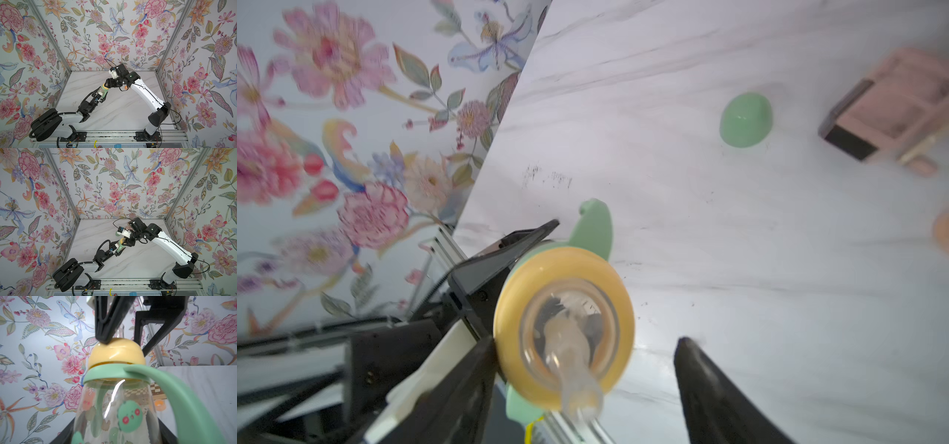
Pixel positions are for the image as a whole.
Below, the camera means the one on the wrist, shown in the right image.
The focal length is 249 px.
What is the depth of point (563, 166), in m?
0.495
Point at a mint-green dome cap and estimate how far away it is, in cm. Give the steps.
Pixel: (745, 120)
Endpoints: (745, 93), (745, 147)
Size in pixels = 147 - 93 = 54 px
True size ≈ 6.5 cm
Distance from the camera = focal length * true size / size in pixels = 249 * 6.5 / 54 = 30.0 cm
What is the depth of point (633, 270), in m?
0.392
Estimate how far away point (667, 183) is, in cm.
38.1
